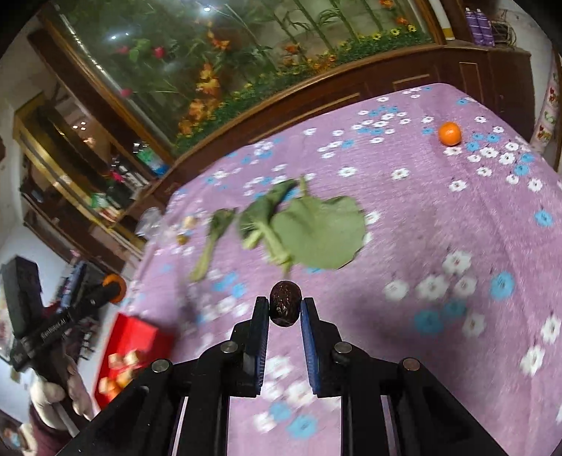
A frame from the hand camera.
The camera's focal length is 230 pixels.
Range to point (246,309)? 10.0 in
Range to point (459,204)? 7.3 in
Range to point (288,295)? 4.5 in
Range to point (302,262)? 9.9 in
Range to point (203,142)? 48.8 in
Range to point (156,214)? 18.4 in
